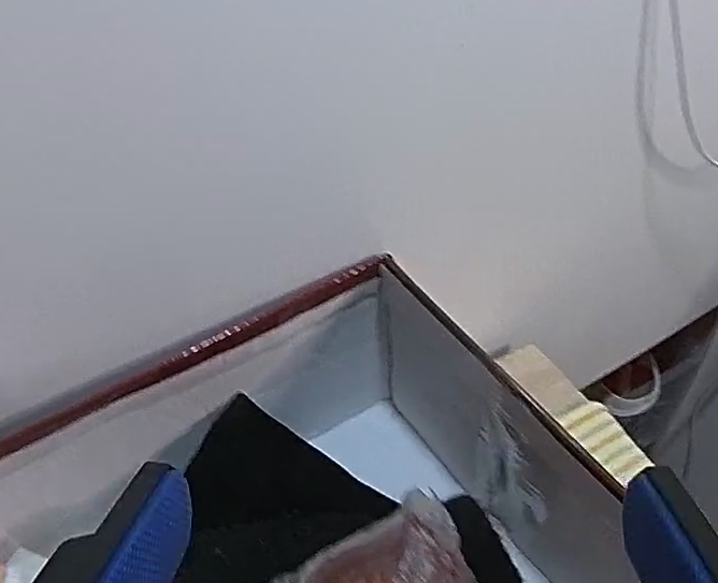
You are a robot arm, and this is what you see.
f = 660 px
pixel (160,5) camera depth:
173 millimeters.
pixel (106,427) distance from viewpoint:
251 millimeters.
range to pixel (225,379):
273 millimeters.
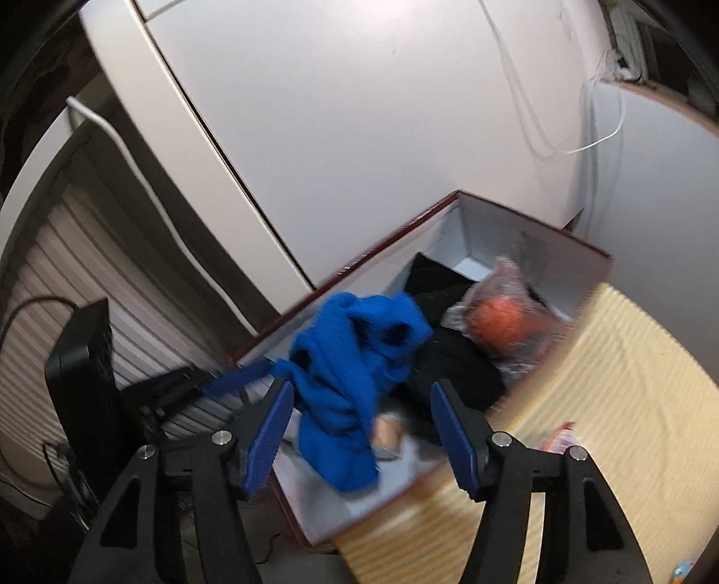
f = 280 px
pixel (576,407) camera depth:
187 millimeters.
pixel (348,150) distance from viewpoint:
207 millimeters.
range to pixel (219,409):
476 millimeters.
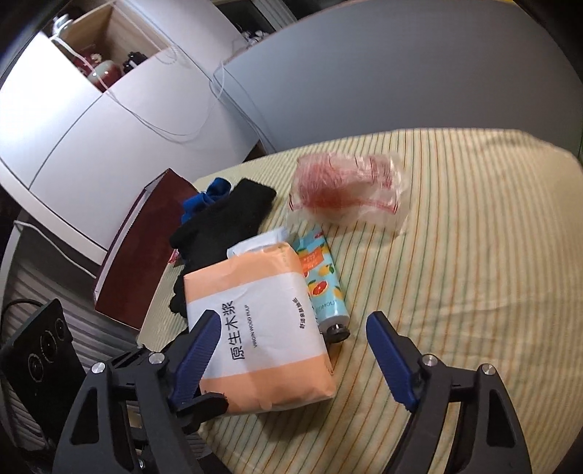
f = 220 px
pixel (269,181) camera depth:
324 millimeters.
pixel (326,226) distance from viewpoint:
222 millimeters.
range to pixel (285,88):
541 millimeters.
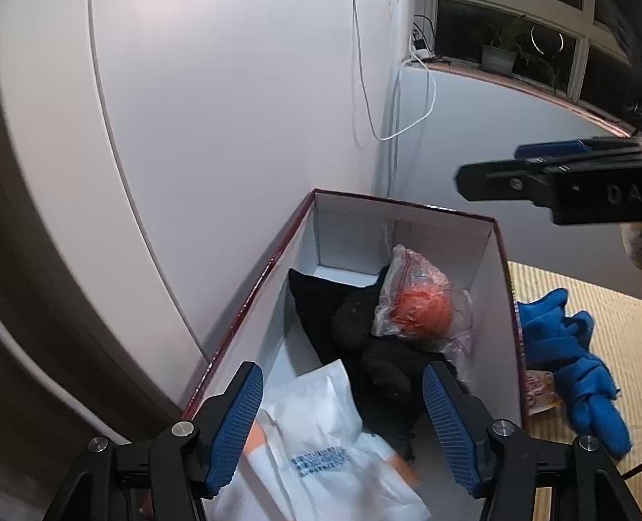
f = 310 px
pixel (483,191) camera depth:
124 millimeters.
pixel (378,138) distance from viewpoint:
578 millimeters.
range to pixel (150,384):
130 millimeters.
